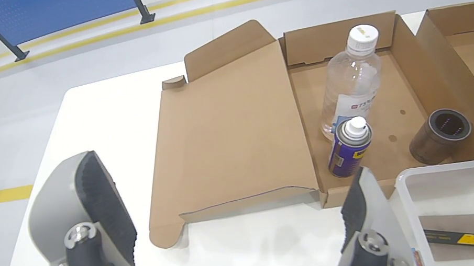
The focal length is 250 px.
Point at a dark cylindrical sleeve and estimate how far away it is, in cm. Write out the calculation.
Pixel: (439, 138)
Opposite edges: (419, 161), (460, 113)
Apparent size = √((460 − 419)² + (161 − 113)²) = 63 px
True size ≈ 8.3 cm
Distance = focal length × true size ÷ apparent size = 250 × 8.3 ÷ 63 = 32.9 cm
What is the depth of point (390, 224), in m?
0.093
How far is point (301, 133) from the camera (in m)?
0.358
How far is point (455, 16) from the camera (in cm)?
43.2
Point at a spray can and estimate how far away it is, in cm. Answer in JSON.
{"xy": [349, 150], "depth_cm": 31.6}
